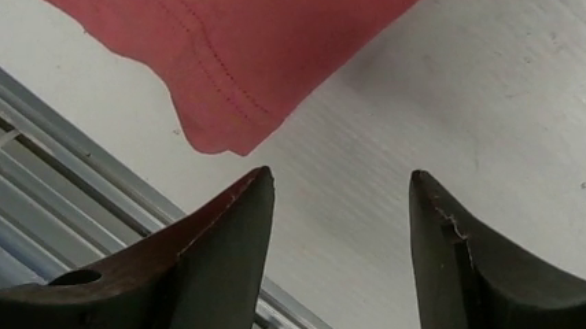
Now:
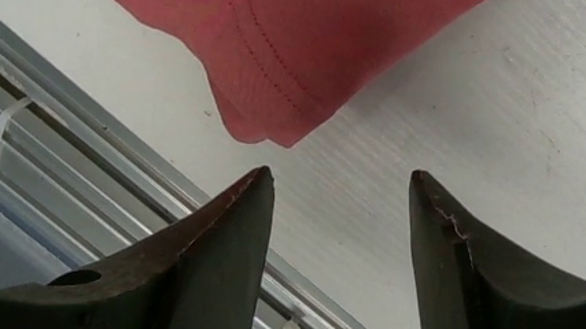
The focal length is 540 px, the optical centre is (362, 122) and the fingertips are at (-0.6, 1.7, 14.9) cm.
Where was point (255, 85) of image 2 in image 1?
[212, 101]
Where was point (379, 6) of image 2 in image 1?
[312, 26]
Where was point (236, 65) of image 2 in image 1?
[194, 84]
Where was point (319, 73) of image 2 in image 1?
[266, 87]
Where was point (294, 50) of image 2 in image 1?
[243, 67]
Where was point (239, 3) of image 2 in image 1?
[195, 29]
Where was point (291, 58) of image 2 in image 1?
[241, 75]
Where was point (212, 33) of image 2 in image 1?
[172, 57]
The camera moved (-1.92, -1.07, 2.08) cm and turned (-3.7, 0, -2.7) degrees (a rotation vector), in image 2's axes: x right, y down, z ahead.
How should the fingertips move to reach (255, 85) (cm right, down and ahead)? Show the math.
Same point in image 1: (212, 101)
Lens distortion: small
Corrected for the turn = (212, 101) rotated by (3.7, 0, 2.7) degrees = (213, 59)
Shift in x = 213 − 255 = -42 px
Pixels from centre = 213 − 362 = -149 px
Depth = (focal length × move right − pixels from centre × move ahead) / shift = (540 × (-1.92) − (-149) × 2.08) / (-42) = (-1036.8 − (-309.92)) / (-42) = -726.88 / (-42) = 17.3 cm
Right of the camera = (x − centre x) × depth / focal length = (255 − 362) × 17.3 / 540 = -3.4 cm
Down from the camera = (y − centre y) × depth / focal length = (85 − 122) × 17.3 / 540 = -1.2 cm
From the fingertips = (right, down, depth) − fingertips = (-3.4, -1.2, 17.3) − (-0.6, 1.7, 14.9) = (-2.8, -2.9, 2.4) cm
Would closing now pinch that exact spot? no
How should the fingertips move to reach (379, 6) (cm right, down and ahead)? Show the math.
Same point in image 1: (312, 26)
Lens distortion: small
Corrected for the turn = (312, 26) rotated by (3.7, 0, 2.7) degrees = (317, -13)
Shift in x = 317 − 379 = -62 px
Pixels from centre = 317 − 362 = -45 px
Depth = (focal length × move right − pixels from centre × move ahead) / shift = (540 × (-1.92) − (-45) × 2.08) / (-62) = (-1036.8 − (-93.6)) / (-62) = -943.2 / (-62) = 15.2 cm
Right of the camera = (x − centre x) × depth / focal length = (379 − 362) × 15.2 / 540 = 0.5 cm
Down from the camera = (y − centre y) × depth / focal length = (6 − 122) × 15.2 / 540 = -3.3 cm
From the fingertips = (right, down, depth) − fingertips = (0.5, -3.3, 15.2) − (-0.6, 1.7, 14.9) = (1.1, -5.0, 0.3) cm
Would closing now pinch that exact spot? no
